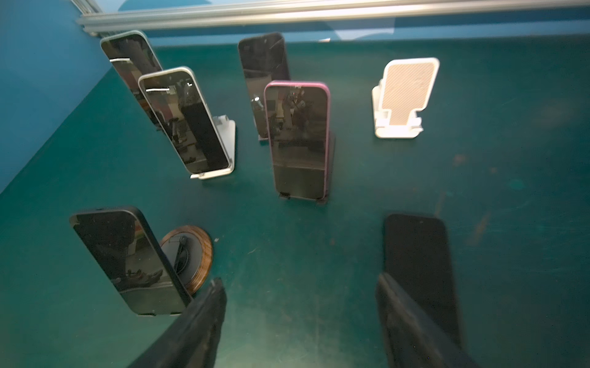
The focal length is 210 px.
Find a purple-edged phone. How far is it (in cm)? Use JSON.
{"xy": [296, 101], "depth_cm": 22.4}
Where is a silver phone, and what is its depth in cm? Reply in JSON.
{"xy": [171, 91], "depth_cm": 27.1}
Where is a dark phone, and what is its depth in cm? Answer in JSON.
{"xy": [113, 231], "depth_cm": 20.3}
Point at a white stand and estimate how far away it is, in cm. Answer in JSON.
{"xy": [224, 124], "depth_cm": 39.3}
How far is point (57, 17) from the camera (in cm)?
49.2
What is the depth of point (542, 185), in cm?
27.0
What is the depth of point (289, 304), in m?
0.252
